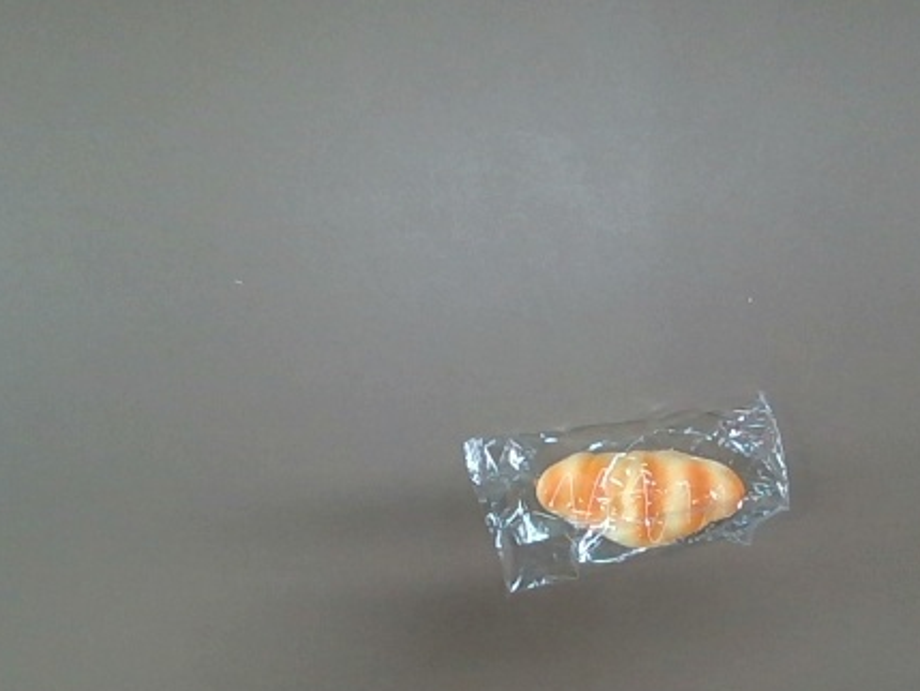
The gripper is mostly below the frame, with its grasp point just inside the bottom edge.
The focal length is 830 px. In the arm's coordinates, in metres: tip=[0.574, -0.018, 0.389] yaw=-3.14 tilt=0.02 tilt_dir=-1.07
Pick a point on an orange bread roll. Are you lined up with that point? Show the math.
Orange bread roll: at (653, 496)
Where the gripper would land: (525, 410)
Gap right in the picture ≈ 0.081 m
Gap up in the picture ≈ -0.052 m
Picture right, in the arm's axes = (cos(yaw), sin(yaw)) = (cos(-3.14), sin(-3.14)) = (-1.000, -0.002)
Picture up, in the arm's axes = (-sin(yaw), cos(yaw)) = (0.002, -1.000)
Move = gap right × picture right + gap up × picture up = 0.081 × (-1.000, -0.002) + (-0.052) × (0.002, -1.000) = (-0.081, 0.052) m
New position = tip + move = (0.574, -0.018) + (-0.081, 0.052) = (0.493, 0.034) m
Length of the move = √((-0.081)² + 0.052²) = 0.096 m
Lined up (within 0.02 m)? 0.096 ≥ 0.02, so no
